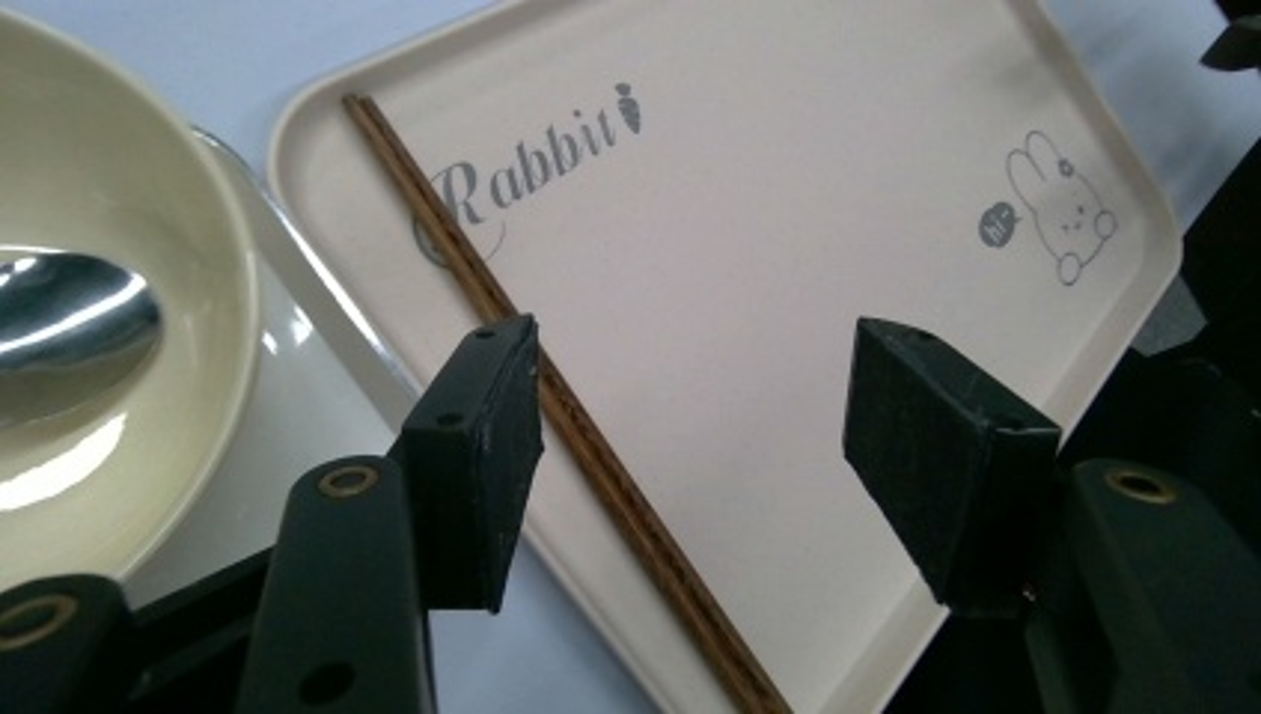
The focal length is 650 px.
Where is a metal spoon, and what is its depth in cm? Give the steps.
Position in the image: (81, 319)
Opposite edges: (80, 254), (80, 403)
Span in the image = 403 - 254 = 149 px
Actual span ≈ 3.5 cm
Depth = focal length * actual span / span in the image = 650 * 3.5 / 149 = 15.3 cm
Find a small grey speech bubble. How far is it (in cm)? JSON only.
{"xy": [994, 230], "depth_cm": 30.7}
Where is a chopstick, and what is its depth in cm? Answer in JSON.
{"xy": [733, 661], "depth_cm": 20.8}
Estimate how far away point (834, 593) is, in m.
0.231
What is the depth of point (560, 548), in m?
0.194
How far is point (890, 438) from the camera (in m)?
0.092
